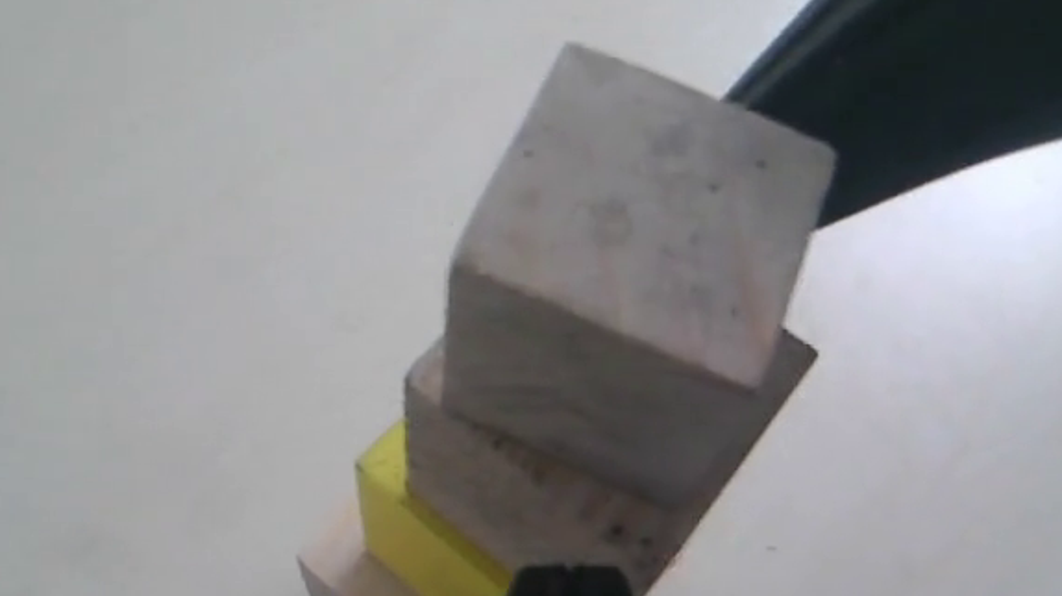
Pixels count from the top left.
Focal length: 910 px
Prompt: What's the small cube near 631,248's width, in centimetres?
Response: It measures about 3.8 centimetres.

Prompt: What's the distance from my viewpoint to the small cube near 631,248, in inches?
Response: 4.2 inches, roughly.

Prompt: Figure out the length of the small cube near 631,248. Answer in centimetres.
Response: It comes to about 5.4 centimetres.

